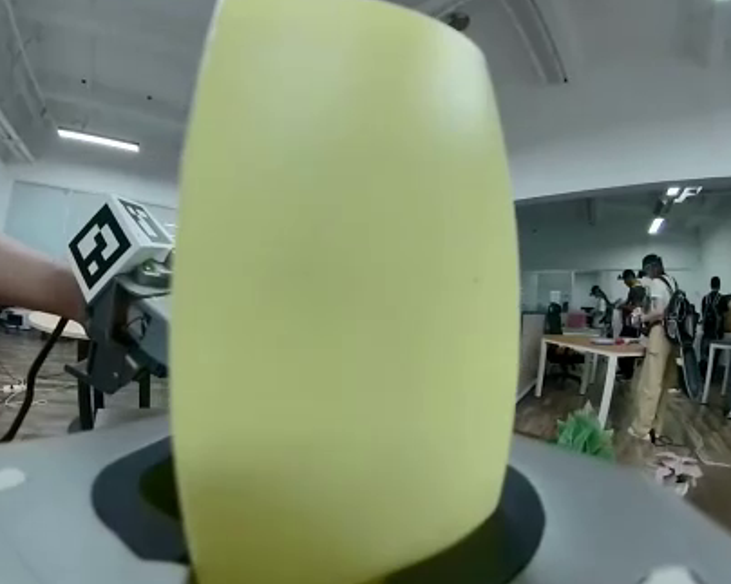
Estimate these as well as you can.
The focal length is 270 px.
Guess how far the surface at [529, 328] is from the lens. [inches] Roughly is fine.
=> 111 inches
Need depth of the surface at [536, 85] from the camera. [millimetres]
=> 2332 millimetres
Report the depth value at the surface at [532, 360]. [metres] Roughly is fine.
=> 2.95 metres
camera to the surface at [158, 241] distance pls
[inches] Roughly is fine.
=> 7 inches
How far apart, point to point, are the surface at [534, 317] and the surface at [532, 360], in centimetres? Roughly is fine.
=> 49 centimetres
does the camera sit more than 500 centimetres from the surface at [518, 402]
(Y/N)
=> N
